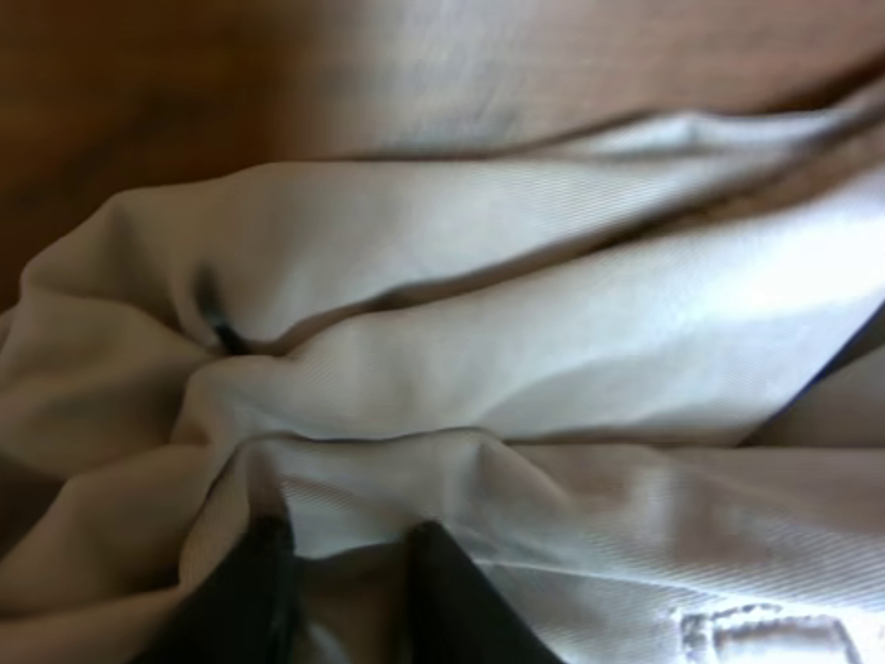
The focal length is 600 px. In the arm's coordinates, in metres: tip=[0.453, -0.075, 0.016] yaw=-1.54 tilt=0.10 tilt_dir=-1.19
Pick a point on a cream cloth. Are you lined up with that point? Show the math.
Cream cloth: pixel (557, 317)
Going straight down, the gripper lands at: (349, 547)
Gap right in the picture ≈ 0.033 m
Gap up in the picture ≈ 0.035 m
Picture right, in the arm's axes = (cos(yaw), sin(yaw)) = (cos(-1.54), sin(-1.54)) = (0.031, -1.000)
Picture up, in the arm's axes = (-sin(yaw), cos(yaw)) = (1.000, 0.031)
Move = gap right × picture right + gap up × picture up = 0.033 × (0.031, -1.000) + 0.035 × (1.000, 0.031) = (0.036, -0.032) m
New position = tip + move = (0.453, -0.075) + (0.036, -0.032) = (0.489, -0.107) m
Length of the move = √(0.036² + (-0.032)²) = 0.048 m
Lined up (within 0.02 m)? 0.048 ≥ 0.02, so no
